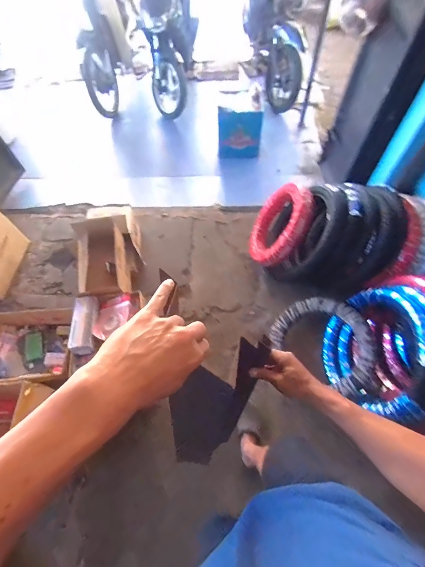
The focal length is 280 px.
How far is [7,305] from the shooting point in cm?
178.2

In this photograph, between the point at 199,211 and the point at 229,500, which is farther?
the point at 199,211

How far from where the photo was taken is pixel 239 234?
2.016m

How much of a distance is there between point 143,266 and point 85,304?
0.494 m

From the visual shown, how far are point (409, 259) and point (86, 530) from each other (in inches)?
75.32

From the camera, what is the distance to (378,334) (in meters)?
1.453

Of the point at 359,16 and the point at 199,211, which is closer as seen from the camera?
the point at 359,16

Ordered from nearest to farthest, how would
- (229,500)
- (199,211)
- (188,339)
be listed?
(188,339) → (229,500) → (199,211)

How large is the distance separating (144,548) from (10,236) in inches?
73.69

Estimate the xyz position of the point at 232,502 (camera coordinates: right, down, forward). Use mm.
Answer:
(89, 958, 1227)

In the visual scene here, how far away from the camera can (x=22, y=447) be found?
0.590 feet

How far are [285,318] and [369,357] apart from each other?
410 millimetres

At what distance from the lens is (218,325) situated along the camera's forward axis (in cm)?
154.4

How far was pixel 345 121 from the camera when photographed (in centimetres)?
183.7

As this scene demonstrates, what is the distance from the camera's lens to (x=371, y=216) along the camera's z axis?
135.3cm

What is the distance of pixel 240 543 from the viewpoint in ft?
1.261

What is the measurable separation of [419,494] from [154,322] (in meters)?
0.419

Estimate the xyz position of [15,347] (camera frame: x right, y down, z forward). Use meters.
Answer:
(-1.078, 0.353, 1.539)

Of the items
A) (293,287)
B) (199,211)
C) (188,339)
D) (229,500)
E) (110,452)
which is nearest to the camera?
(188,339)

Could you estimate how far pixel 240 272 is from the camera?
176.4 cm

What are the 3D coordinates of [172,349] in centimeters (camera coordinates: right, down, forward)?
(-3.7, 6.0, 25.7)

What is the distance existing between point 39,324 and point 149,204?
162.4 cm

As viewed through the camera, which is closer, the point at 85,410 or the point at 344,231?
the point at 85,410
